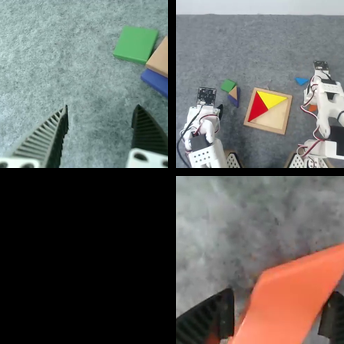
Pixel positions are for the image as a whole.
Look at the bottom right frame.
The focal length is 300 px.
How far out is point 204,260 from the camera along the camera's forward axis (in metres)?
0.116

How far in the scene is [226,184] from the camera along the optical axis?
106 mm

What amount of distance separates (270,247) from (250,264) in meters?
0.010

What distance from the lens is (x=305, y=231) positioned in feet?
0.366

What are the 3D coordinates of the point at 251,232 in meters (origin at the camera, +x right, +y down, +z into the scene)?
(-0.003, -0.010, 0.112)

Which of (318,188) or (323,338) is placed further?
(323,338)

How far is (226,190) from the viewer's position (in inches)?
4.19

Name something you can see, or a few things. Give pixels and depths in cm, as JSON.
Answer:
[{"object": "orange parallelogram", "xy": [291, 305], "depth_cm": 11.3}]

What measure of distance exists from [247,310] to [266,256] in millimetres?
21

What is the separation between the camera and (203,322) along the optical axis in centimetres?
10.4

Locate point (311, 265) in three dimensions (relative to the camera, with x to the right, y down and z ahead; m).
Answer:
(0.018, 0.002, 0.108)

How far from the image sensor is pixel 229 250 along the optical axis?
4.52 inches

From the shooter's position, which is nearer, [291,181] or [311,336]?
[291,181]

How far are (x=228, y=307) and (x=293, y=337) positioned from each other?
0.029 metres

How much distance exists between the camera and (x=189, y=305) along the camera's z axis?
0.406 ft

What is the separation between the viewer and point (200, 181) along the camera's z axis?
0.345ft

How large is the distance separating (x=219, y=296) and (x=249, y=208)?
0.036m
